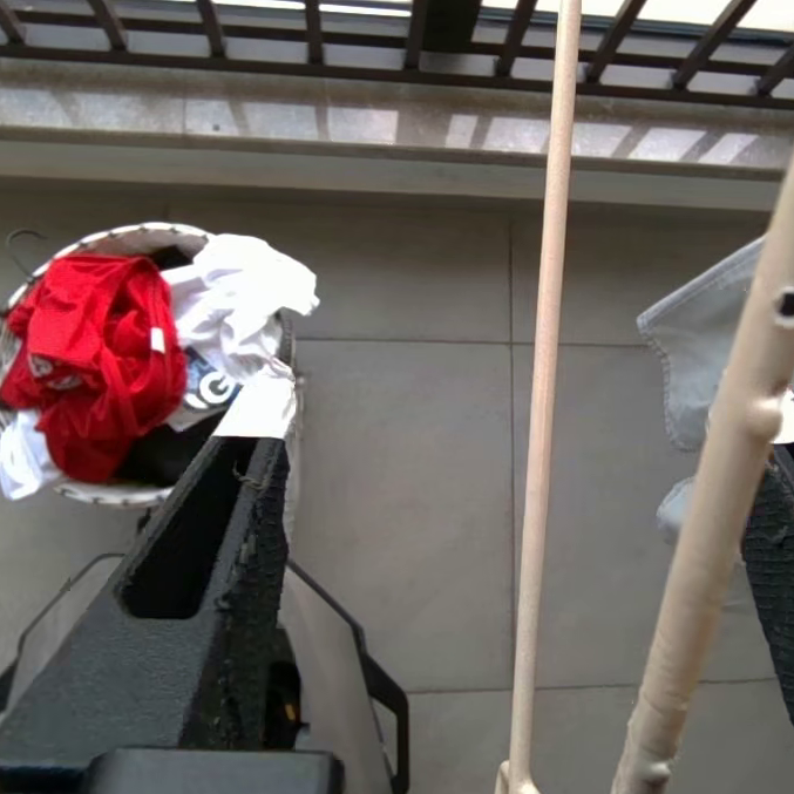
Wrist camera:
Suppose someone pokes the red garment at column 99, row 367 so it slides right in the picture; does it go toward the centre or away from the centre of the frame?
toward the centre
If the hand sits mid-frame, which side of it, right or left, has more room to spare because of the white cloth at column 31, row 473?
right
If the camera swivels sideways, in which direction, left or right, does the red garment at column 99, row 367 get centred before it is lost?
left
